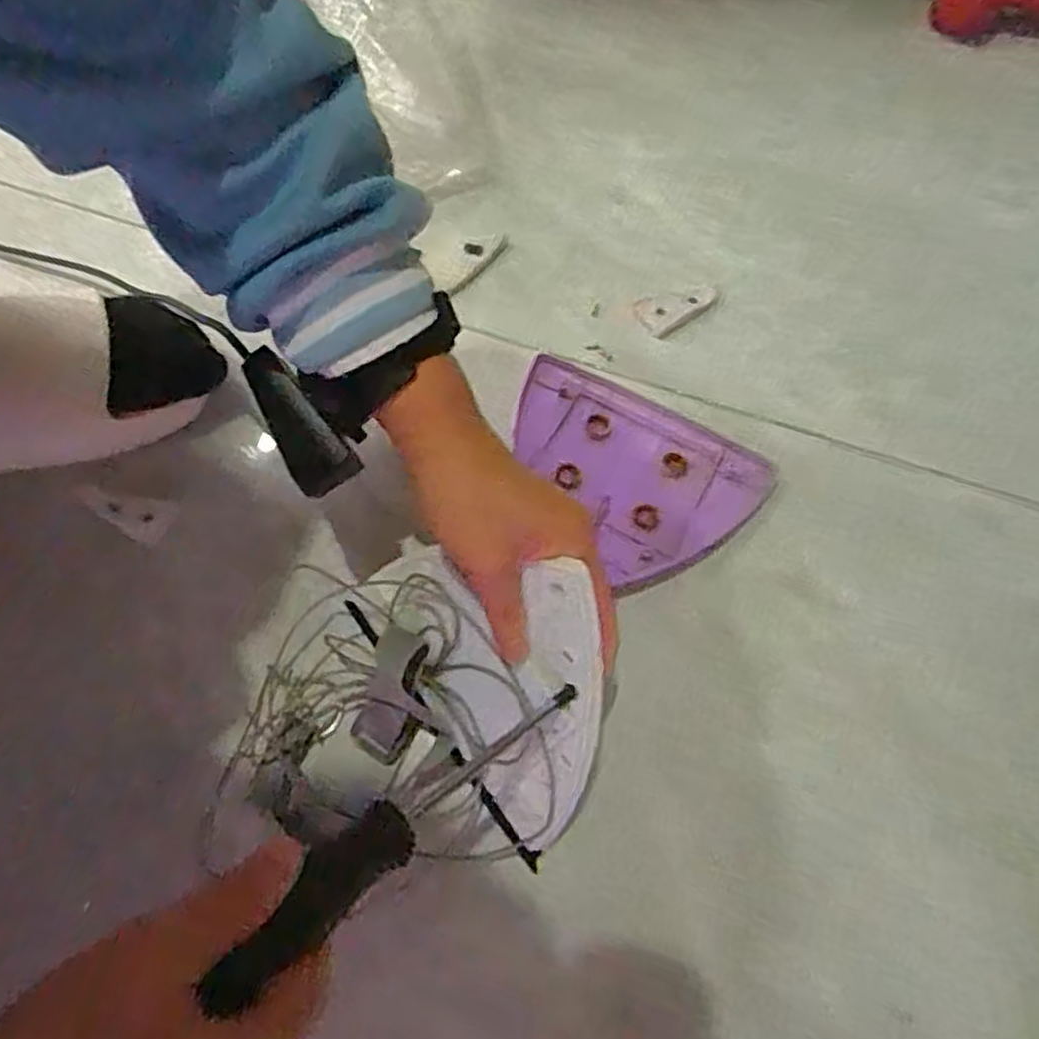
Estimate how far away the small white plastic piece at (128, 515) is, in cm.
47.4
